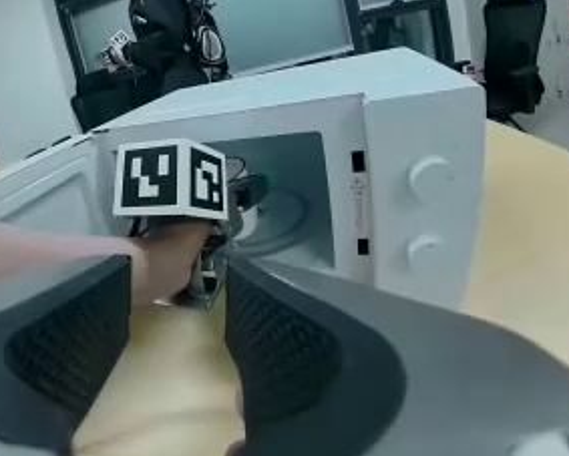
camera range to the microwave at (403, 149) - 0.26 meters.
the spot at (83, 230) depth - 0.35 meters.
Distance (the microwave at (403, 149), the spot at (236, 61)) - 2.49 meters.
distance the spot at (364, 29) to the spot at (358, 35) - 0.09 meters.
